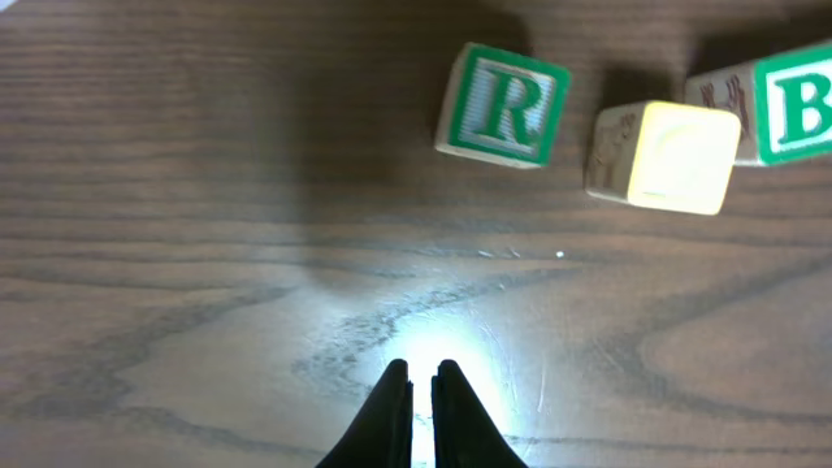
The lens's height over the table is 14.9 centimeters.
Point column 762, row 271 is 0.0 centimeters above the table.
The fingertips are 6.2 centimeters off the table.
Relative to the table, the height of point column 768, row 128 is 3.0 centimeters.
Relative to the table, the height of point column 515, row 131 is 3.0 centimeters.
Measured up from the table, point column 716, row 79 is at 1.6 centimeters.
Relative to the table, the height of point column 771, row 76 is 3.0 centimeters.
